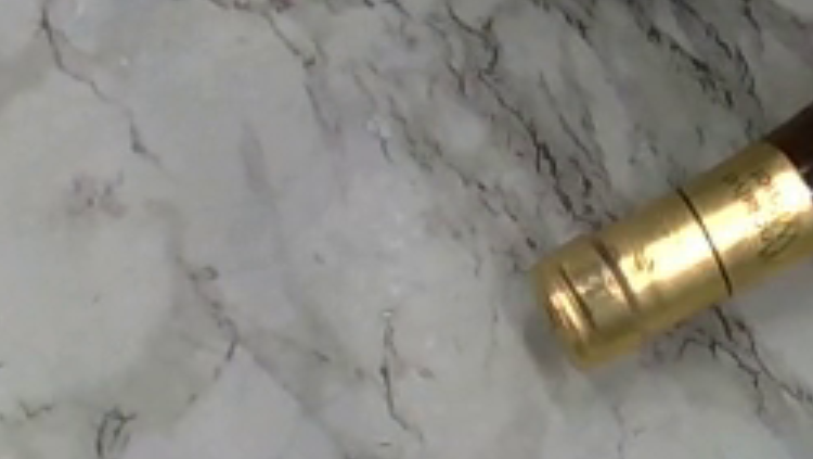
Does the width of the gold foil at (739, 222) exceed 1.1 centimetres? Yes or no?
Yes
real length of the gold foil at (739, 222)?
6.4 centimetres
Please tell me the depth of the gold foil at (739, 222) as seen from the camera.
28.3 centimetres
